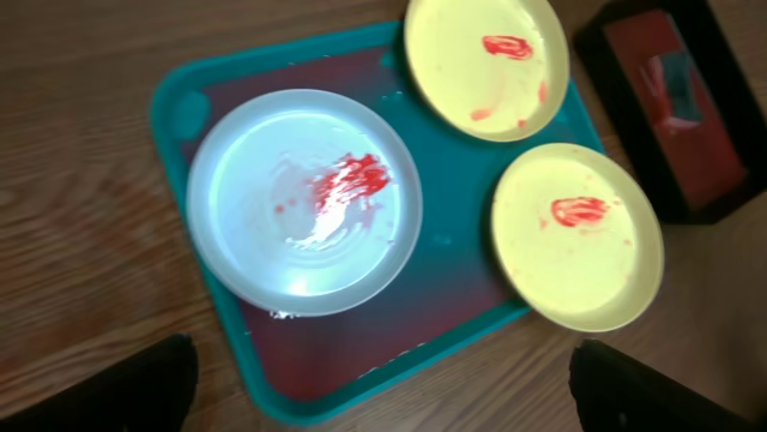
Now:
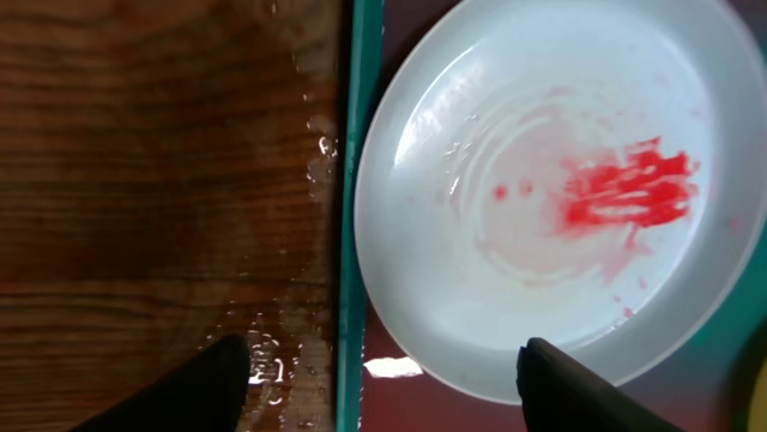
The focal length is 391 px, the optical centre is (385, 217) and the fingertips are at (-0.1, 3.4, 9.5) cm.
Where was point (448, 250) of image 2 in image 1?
[266, 247]
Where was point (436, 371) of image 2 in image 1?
[299, 311]
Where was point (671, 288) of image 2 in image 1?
[403, 219]
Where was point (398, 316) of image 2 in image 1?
[260, 292]
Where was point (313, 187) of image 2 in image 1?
[181, 247]
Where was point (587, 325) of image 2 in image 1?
[372, 258]
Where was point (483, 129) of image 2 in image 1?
[253, 184]
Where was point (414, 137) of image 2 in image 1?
[217, 202]
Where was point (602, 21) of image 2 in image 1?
[286, 117]
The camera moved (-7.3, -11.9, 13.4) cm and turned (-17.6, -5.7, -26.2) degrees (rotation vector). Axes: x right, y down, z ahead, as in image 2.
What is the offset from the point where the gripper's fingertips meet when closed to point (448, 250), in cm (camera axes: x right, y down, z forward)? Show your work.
Match in image 1: (266, 247)
Lens distortion: small
Corrected for the turn = (266, 247) rotated by (17.6, 5.7, 26.2) degrees = (329, 81)
Parallax in y = 81 - 250 = -169 px
Pixels from centre = 81 - 217 = -136 px
Depth = (focal length * move down - pixels from centre * move ahead) / parallax = (391 * (-11.9) - (-136) * 13.4) / (-169) = (-4652.9 - (-1822.4)) / (-169) = -2830.5 / (-169) = 16.7 cm
Right of the camera = (x - centre x) * depth / focal length = (448 - 385) * 16.7 / 391 = 2.7 cm
Down from the camera = (y - centre y) * depth / focal length = (250 - 217) * 16.7 / 391 = 1.4 cm
Offset = (right, down, depth) - fingertips = (2.7, 1.4, 16.7) - (-0.1, 3.4, 9.5) = (2.8, -2.0, 7.2) cm
Would closing now pinch that exact spot? no
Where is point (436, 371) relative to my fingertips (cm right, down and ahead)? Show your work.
Match in image 1: (299, 311)
Lens distortion: small
Corrected for the turn = (299, 311) rotated by (17.6, 5.7, 26.2) degrees = (334, 155)
Parallax in y = 155 - 371 = -216 px
Pixels from centre = 155 - 217 = -62 px
Depth = (focal length * move down - pixels from centre * move ahead) / parallax = (391 * (-11.9) - (-62) * 13.4) / (-216) = (-4652.9 - (-830.8)) / (-216) = -3822.1 / (-216) = 17.7 cm
Right of the camera = (x - centre x) * depth / focal length = (436 - 385) * 17.7 / 391 = 2.3 cm
Down from the camera = (y - centre y) * depth / focal length = (371 - 217) * 17.7 / 391 = 7.0 cm
Offset = (right, down, depth) - fingertips = (2.3, 7.0, 17.7) - (-0.1, 3.4, 9.5) = (2.4, 3.6, 8.2) cm
Would closing now pinch that exact spot? no
